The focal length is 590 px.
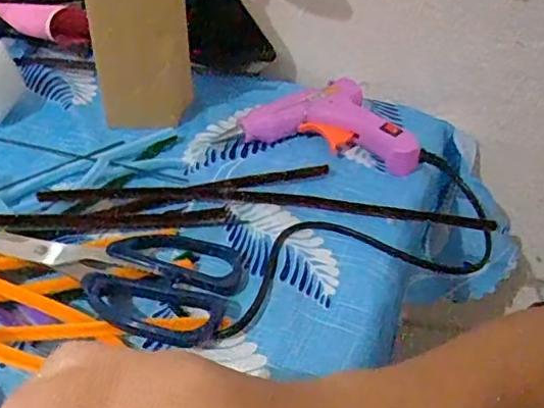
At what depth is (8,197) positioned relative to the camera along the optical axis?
1.257ft

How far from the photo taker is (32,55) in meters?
0.544

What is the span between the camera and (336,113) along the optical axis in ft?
1.421

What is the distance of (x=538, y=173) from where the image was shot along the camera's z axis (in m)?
0.497

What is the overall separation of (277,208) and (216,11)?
239 millimetres

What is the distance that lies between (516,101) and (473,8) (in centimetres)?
8.5

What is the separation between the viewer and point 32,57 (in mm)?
541

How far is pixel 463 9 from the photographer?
446mm

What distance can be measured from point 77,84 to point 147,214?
7.69 inches

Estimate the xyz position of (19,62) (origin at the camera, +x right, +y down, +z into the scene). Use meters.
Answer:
(-0.226, -0.127, 0.539)

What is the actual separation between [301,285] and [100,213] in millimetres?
134

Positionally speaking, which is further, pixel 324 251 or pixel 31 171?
pixel 31 171

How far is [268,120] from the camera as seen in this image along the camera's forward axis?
43.8 centimetres

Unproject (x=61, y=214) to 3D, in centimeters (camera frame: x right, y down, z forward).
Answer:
(-12.7, 0.6, 36.5)

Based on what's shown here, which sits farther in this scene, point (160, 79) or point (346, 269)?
point (160, 79)

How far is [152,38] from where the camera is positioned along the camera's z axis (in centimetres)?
42.5

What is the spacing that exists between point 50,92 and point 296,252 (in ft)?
0.901

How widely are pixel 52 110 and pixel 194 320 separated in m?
0.252

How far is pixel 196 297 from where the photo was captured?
318 mm

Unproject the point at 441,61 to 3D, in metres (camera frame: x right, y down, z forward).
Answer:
(0.140, -0.118, 0.480)

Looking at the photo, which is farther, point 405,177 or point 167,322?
point 405,177

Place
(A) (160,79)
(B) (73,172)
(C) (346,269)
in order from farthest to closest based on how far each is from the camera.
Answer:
(A) (160,79) > (B) (73,172) > (C) (346,269)

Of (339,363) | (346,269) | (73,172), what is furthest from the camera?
(73,172)
